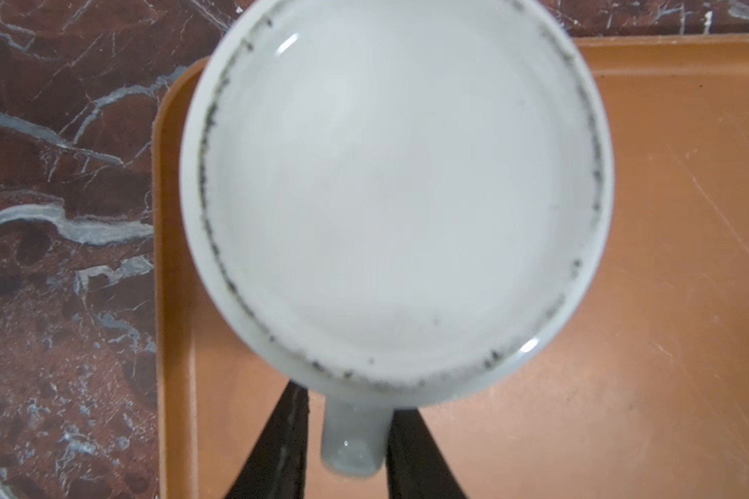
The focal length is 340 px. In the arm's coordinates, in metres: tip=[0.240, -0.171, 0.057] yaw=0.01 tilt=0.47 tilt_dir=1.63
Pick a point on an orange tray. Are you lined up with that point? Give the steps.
Orange tray: at (702, 269)
Spot straight below the gripper: (342, 400)
Offset right in the picture ≈ 0.143 m
Offset up in the picture ≈ 0.026 m
Picture right, in the arm's axes = (cos(yaw), sin(yaw)) = (cos(0.01), sin(0.01)) = (1.000, 0.010)
Picture up, in the arm's axes = (-sin(yaw), cos(yaw)) = (-0.010, 1.000)
Move = offset right × picture right + offset up × picture up = 0.143 × (1.000, 0.010) + 0.026 × (-0.010, 1.000) = (0.143, 0.027) m
New position = tip + move = (0.240, -0.171) + (0.143, 0.027) = (0.383, -0.144) m
Distance to move = √(0.143² + 0.027²) = 0.146 m
Lined up (within 0.02 m)? 0.146 ≥ 0.02, so no
